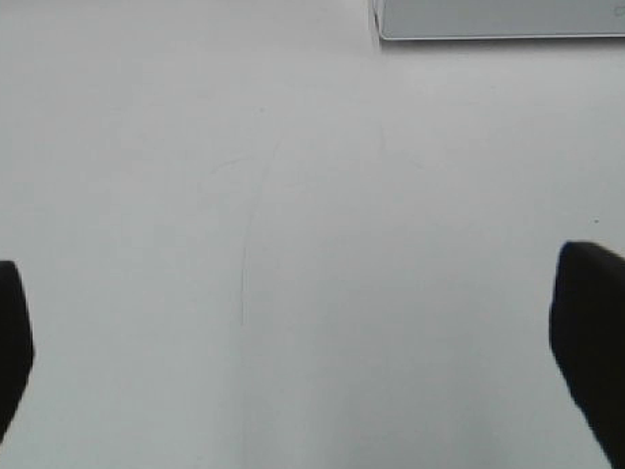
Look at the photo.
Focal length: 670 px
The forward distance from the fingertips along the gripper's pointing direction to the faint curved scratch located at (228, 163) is 33.5cm.
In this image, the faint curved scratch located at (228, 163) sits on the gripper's left.
